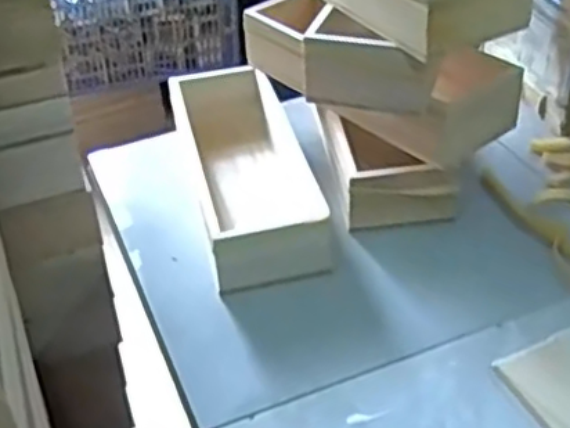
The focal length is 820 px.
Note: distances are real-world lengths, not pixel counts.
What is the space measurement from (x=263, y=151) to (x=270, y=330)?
0.252m

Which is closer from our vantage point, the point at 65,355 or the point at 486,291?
the point at 486,291

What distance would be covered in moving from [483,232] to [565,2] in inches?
9.46

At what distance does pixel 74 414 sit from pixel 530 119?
1.886 feet

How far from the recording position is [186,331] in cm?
67.0

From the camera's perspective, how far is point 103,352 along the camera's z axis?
82.9 cm

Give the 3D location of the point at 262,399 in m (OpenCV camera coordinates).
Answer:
(-0.018, 0.137, 0.614)

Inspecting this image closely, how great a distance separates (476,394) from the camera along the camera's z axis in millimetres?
608

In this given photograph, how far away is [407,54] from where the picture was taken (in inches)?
25.41

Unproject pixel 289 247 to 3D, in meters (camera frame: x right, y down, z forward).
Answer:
(0.003, 0.028, 0.698)

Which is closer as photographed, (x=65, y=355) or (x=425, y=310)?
(x=425, y=310)

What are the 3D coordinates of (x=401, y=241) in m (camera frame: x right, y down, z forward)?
(0.104, 0.024, 0.742)

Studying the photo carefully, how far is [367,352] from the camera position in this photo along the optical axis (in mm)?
645

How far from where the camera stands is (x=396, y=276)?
709 millimetres

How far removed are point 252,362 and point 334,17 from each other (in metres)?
0.300

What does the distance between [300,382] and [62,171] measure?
271mm

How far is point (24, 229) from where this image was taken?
0.695m

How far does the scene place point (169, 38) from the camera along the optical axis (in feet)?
6.566

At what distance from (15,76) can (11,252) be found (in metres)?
0.156

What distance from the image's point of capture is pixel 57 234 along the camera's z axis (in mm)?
721
